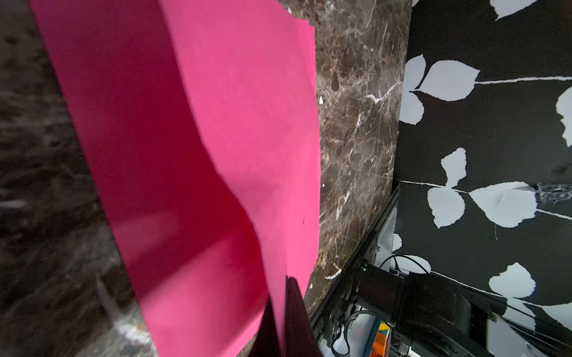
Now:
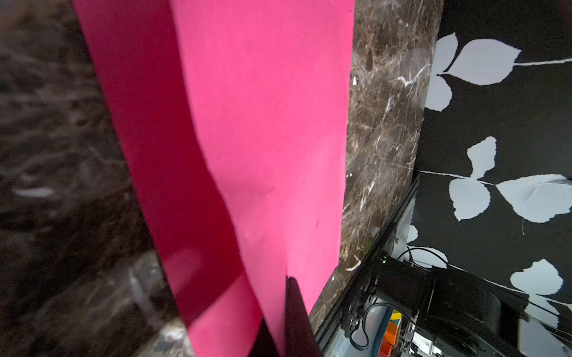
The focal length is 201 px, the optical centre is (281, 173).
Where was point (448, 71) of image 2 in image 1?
[419, 88]
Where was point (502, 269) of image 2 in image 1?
[480, 273]
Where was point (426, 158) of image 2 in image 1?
[404, 169]
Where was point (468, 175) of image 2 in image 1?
[444, 184]
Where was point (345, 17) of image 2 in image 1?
[306, 46]
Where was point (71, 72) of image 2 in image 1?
[47, 102]
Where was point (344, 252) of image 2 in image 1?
[322, 260]
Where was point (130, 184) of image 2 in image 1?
[98, 196]
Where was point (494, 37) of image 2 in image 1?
[457, 58]
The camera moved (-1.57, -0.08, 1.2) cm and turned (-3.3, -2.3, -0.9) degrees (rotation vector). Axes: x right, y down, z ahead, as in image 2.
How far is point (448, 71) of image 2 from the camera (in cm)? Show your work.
Same point in image 1: (419, 88)
Lens distortion: small, but non-square pixels can throw off triangulation
Estimated depth: about 42.2 cm
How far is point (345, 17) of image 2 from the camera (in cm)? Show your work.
Same point in image 1: (306, 46)
Lens distortion: small, but non-square pixels can throw off triangulation
Estimated depth: about 13.1 cm
